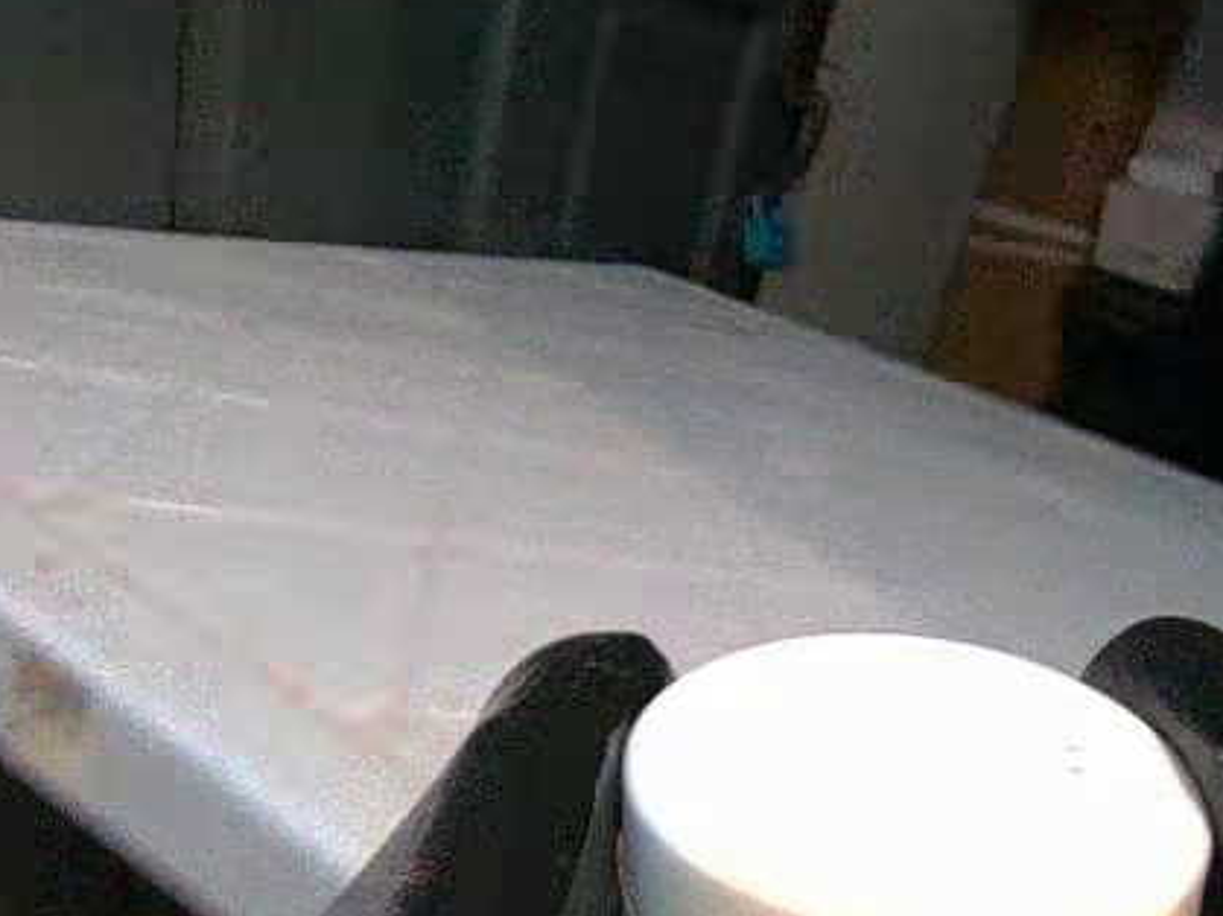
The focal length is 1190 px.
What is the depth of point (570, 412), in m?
0.56
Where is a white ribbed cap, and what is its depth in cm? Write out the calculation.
Location: (915, 856)
Endpoints: (629, 914), (1195, 914)
Size in pixels = 1195 - 629 = 566 px
Actual size: about 3.2 cm
Depth = focal length * actual size / size in pixels = 1190 * 3.2 / 566 = 6.7 cm
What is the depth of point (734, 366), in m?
0.77
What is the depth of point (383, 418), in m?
0.49
